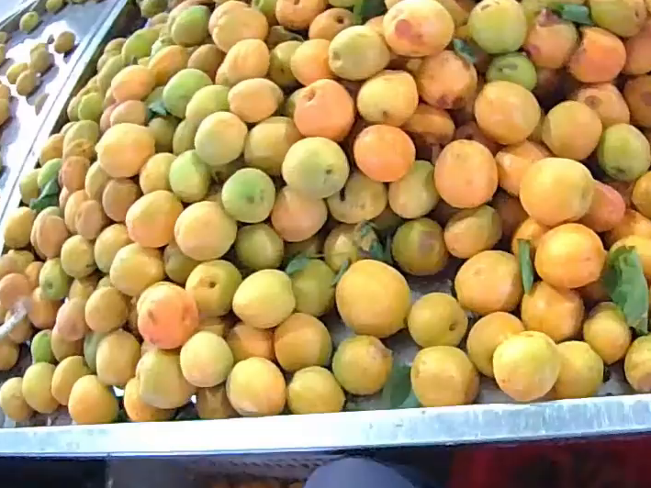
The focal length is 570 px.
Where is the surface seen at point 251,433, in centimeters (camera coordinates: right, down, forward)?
(-6.1, 14.0, 41.6)

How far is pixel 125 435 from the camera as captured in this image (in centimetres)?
45.3

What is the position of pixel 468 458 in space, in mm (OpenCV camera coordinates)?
(147, 225, 552)

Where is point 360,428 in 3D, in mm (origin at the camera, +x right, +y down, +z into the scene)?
(22, 127, 377)

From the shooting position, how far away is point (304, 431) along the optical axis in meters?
0.397

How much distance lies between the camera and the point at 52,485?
899mm

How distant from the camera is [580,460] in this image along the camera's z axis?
0.646 metres

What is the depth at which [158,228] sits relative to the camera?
48.2 centimetres

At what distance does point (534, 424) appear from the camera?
33.6 cm

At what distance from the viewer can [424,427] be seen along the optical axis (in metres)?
0.359

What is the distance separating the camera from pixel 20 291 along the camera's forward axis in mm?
573

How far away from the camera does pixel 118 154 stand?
19.78 inches
